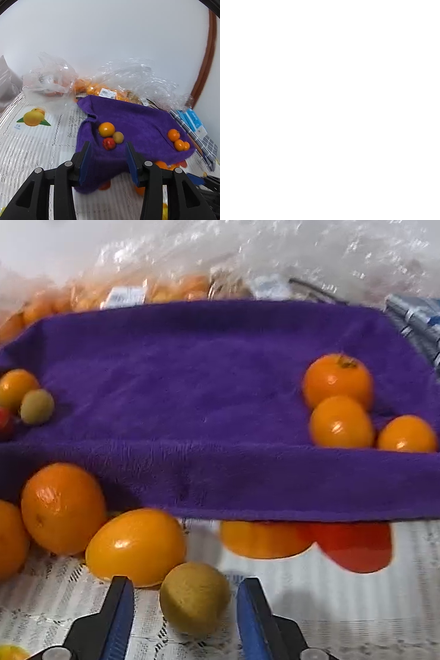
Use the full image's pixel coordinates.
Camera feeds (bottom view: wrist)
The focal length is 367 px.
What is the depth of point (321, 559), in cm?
15.3
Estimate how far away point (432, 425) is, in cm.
16.9
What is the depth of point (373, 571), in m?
0.144
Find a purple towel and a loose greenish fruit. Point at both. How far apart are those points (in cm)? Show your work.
Purple towel: pixel (209, 376), depth ≈ 25.7 cm
Loose greenish fruit: pixel (195, 606), depth ≈ 12.1 cm
Gap across the image ≈ 12.5 cm
Depth gap = 25.7 - 12.1 = 13.6 cm
Distance = sqrt(gap across the image^2 + depth gap^2) = sqrt(12.5^2 + 13.6^2) = 18.5 cm
